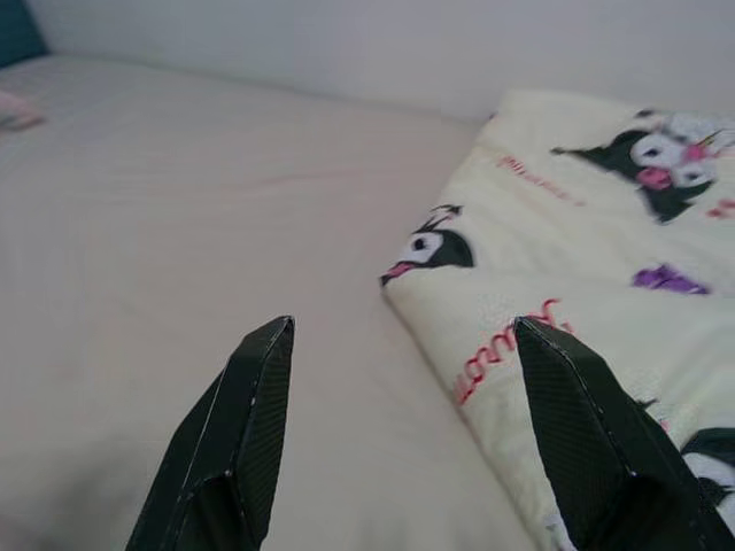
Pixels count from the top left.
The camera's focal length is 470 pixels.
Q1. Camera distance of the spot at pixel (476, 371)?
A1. 41.5 cm

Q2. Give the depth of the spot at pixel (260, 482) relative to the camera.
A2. 7.9 cm

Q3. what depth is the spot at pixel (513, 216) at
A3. 60.4 cm

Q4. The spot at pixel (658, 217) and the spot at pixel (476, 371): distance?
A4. 37.2 cm

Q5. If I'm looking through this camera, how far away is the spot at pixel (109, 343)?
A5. 52.8 cm

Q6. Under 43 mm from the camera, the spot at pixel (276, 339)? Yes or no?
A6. No

